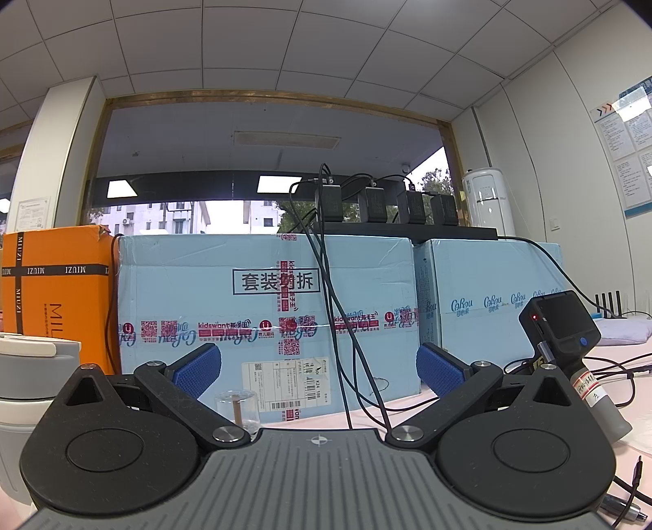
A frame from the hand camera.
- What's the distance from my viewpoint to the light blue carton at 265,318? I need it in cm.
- 42.9 cm
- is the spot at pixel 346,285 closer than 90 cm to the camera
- Yes
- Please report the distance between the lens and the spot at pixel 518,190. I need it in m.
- 2.053 m
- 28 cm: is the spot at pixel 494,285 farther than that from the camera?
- Yes
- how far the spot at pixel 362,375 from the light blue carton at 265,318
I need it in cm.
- 17.6 cm
